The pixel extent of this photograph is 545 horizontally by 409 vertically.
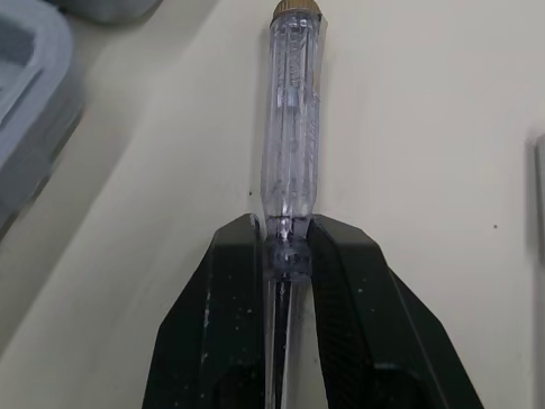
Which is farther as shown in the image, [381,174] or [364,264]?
[381,174]

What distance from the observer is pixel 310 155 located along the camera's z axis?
10.3cm

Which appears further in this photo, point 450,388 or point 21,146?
point 21,146

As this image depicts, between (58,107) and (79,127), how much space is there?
15 mm

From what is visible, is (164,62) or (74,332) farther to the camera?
(164,62)

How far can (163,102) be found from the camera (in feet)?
0.357

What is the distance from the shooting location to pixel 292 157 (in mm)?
101

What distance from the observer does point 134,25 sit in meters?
0.114

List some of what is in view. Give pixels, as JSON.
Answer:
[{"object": "clear-handled screwdriver", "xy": [292, 134]}]

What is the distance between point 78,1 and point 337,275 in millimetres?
87

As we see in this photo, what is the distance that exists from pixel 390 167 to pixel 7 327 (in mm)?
95

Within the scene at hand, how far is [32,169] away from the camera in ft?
0.293

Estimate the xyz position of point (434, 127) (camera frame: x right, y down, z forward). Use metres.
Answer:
(0.043, -0.020, 0.118)

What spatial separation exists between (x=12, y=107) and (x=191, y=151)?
0.131ft

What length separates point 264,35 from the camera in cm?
12.0

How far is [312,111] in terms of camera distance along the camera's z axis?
10.5cm

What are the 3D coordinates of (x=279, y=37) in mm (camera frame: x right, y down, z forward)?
(2, -41, 109)

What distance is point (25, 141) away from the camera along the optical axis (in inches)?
3.27
